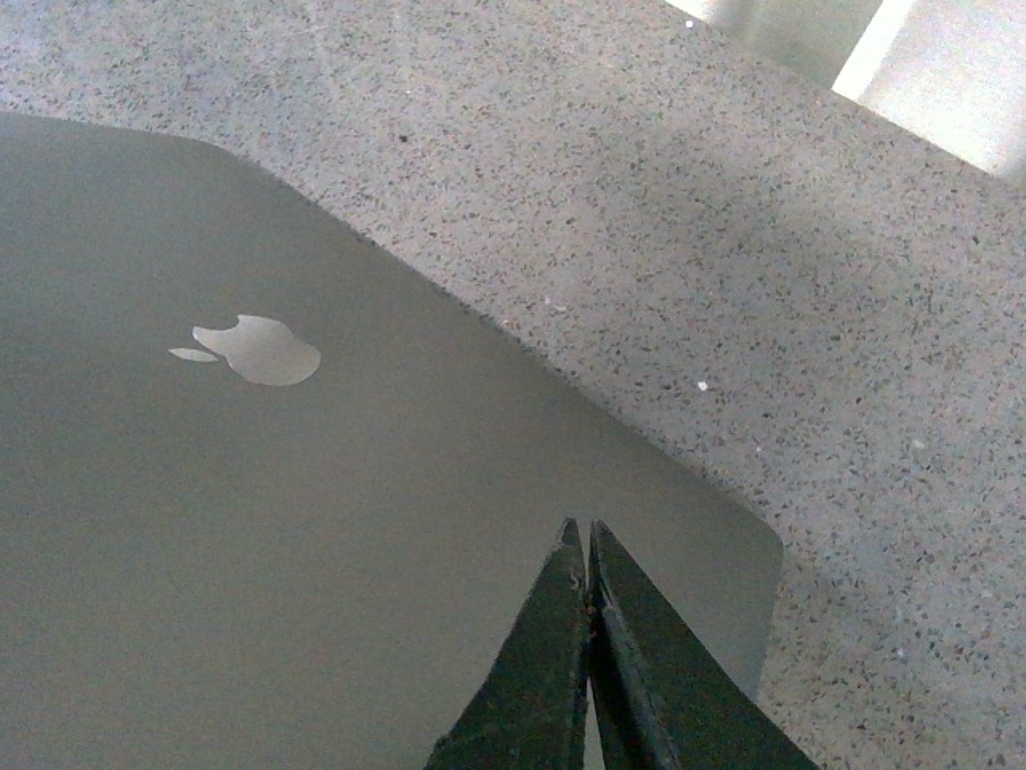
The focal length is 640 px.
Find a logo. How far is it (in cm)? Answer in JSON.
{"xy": [262, 348], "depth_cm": 25.6}
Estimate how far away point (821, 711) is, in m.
0.212
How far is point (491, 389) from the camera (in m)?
0.248
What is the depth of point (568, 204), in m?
0.292
